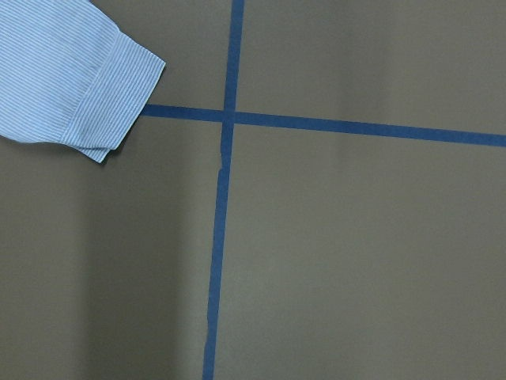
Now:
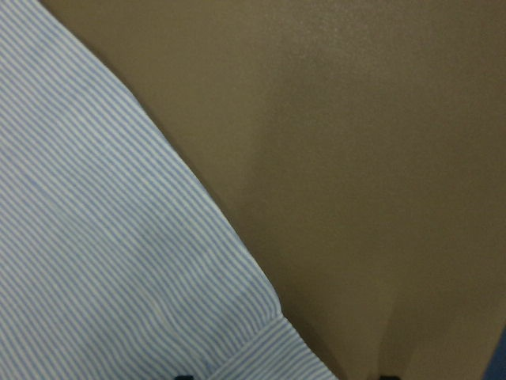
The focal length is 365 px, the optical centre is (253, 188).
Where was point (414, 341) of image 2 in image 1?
[191, 30]
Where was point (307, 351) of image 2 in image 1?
[138, 45]
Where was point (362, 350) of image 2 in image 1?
[168, 42]
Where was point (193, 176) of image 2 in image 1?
out of view
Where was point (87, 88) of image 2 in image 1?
out of view
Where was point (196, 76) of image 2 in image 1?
out of view
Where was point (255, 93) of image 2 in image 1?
out of view
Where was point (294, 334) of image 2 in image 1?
[129, 39]
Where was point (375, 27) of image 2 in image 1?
out of view
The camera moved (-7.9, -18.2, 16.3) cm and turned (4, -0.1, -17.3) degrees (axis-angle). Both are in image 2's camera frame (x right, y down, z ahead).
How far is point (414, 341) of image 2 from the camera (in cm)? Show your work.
In image 1: (191, 30)
Lens distortion: small
With the camera's turn undone = (191, 30) rotated by (-4, 0.1, 17.3) degrees = (238, 48)
Disparity in y = 48 - 341 = -293 px
Pixels from centre = 48 - 188 = -140 px
Depth = (focal length · move down - pixels from centre · move ahead) / disparity = (365 · (-18.2) - (-140) · 16.3) / (-293) = (-6643 - (-2282)) / (-293) = -4361 / (-293) = 14.9 cm
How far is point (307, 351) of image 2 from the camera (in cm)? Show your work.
In image 1: (138, 45)
Lens distortion: small
With the camera's turn undone = (138, 45) rotated by (-4, 0.1, 17.3) degrees = (184, 47)
Disparity in y = 47 - 351 = -304 px
Pixels from centre = 47 - 188 = -141 px
Depth = (focal length · move down - pixels from centre · move ahead) / disparity = (365 · (-18.2) - (-141) · 16.3) / (-304) = (-6643 - (-2298.3)) / (-304) = -4344.7 / (-304) = 14.3 cm
